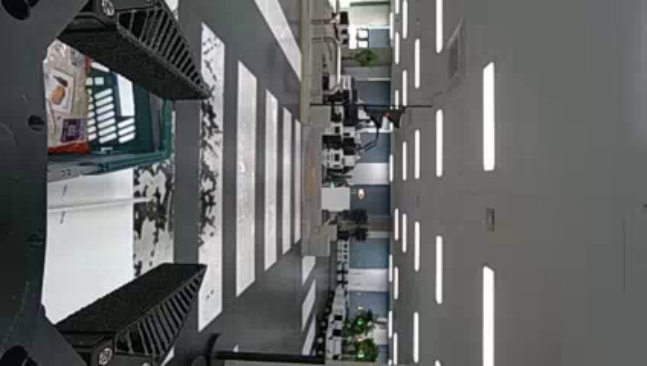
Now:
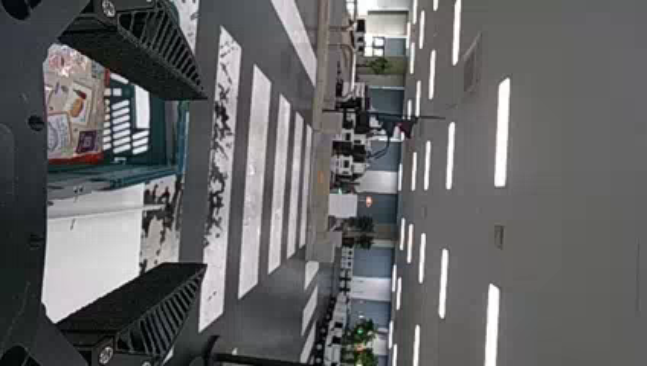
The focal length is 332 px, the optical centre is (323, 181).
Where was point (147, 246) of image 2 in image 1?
[141, 248]
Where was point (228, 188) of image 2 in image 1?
[219, 186]
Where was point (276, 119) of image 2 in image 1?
[264, 115]
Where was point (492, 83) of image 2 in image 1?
[476, 69]
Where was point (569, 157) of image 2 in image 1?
[555, 137]
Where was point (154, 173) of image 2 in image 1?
[143, 157]
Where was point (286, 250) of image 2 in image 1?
[281, 247]
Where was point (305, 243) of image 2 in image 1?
[301, 238]
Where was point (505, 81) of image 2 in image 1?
[489, 67]
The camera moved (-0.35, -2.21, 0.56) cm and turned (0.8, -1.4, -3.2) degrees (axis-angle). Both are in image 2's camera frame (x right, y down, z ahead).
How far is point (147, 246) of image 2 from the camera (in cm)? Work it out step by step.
Match in image 1: (141, 248)
Lens distortion: small
Without the rotation = (141, 248) rotated by (-0.8, 1.4, 3.2) degrees = (147, 242)
Shift in y = 242 - 246 = -4 px, too small to triangulate
Depth ≈ 175.9 cm
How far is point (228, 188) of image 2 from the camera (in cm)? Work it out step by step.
Match in image 1: (219, 186)
Lens distortion: small
Without the rotation = (219, 186) rotated by (-0.8, 1.4, 3.2) degrees = (228, 185)
Shift in y = 185 - 188 = -3 px, too small to triangulate
Depth ≈ 273.3 cm
